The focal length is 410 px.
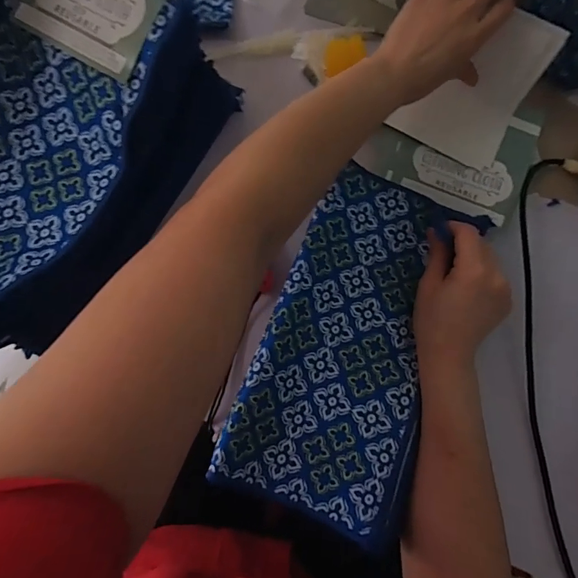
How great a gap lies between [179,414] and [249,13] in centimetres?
47.1

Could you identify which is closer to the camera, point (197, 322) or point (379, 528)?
point (197, 322)

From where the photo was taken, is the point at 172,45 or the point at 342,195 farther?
the point at 342,195

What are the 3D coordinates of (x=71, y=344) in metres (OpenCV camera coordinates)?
(-0.090, 0.023, 0.170)

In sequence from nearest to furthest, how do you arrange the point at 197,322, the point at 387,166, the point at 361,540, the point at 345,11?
the point at 197,322 < the point at 361,540 < the point at 387,166 < the point at 345,11

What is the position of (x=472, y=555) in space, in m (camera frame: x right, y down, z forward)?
(0.132, 0.191, 0.295)

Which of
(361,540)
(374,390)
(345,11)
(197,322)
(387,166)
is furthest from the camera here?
(345,11)

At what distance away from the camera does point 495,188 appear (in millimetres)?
412

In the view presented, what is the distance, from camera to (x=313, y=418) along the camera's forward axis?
0.343 m

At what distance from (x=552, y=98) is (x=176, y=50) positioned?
400 mm

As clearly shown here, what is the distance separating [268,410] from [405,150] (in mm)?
290

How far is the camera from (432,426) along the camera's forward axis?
32.6 centimetres

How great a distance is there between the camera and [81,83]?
322 millimetres

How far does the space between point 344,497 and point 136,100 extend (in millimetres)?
348

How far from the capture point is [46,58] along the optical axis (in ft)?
1.074

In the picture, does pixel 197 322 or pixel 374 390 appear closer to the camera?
pixel 197 322

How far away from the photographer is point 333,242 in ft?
1.209

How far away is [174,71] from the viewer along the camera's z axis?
327 millimetres

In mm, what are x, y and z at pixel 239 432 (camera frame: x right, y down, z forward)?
(-38, 109, 314)

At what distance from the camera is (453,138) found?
42.0 centimetres

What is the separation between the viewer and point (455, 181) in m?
0.414

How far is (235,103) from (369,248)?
0.702 feet

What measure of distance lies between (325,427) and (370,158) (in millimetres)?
263
